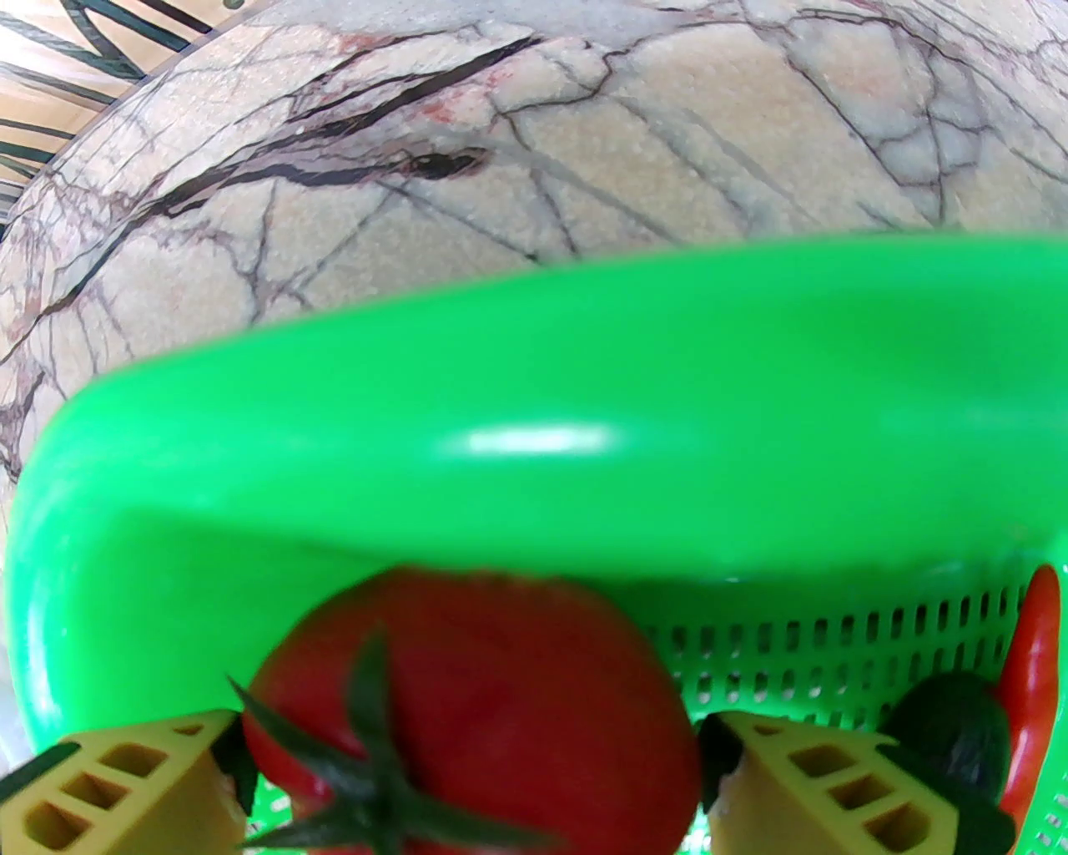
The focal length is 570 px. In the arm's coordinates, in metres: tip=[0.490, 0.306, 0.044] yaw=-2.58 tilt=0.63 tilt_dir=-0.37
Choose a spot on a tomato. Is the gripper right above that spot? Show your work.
Tomato: pixel (536, 714)
Going straight down, the gripper lands at: (494, 711)
Offset right in the image ≈ 0.013 m
Offset up in the image ≈ 0.010 m
Image right, in the arm's axes = (cos(yaw), sin(yaw)) = (cos(-2.58), sin(-2.58)) = (-0.846, -0.533)
Image up, in the arm's axes = (-sin(yaw), cos(yaw)) = (0.533, -0.846)
Move = offset right * image right + offset up * image up = 0.013 * (-0.846, -0.533) + 0.010 * (0.533, -0.846) = (-0.006, -0.015) m
Goal = tip + move = (0.490, 0.306) + (-0.006, -0.015) = (0.484, 0.291) m
Length of the move = sqrt((-0.006)^2 + (-0.015)^2) = 0.016 m
Lined up (within 0.02 m)? 0.016 < 0.02, so yes
